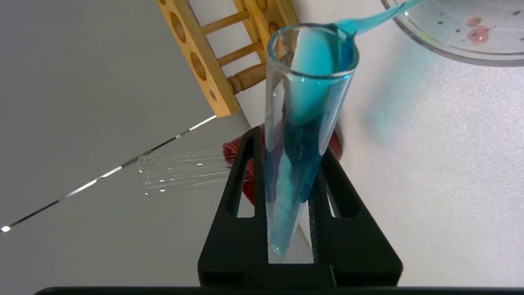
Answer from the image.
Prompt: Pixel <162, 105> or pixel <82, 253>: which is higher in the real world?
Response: It's pixel <82, 253>.

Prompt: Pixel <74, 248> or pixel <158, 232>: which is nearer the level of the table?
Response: Pixel <158, 232> is lower.

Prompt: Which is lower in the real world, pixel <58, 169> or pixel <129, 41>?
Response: Pixel <129, 41> is lower.

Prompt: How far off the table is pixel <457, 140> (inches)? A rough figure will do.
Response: It's 0 inches up.

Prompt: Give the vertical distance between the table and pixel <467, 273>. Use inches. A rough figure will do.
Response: It's 0 inches up.

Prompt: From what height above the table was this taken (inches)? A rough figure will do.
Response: It's 6 inches up.

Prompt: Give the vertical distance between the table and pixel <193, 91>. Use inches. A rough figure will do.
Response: Its height is 2 inches.

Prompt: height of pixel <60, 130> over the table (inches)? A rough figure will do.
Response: It's 9 inches up.

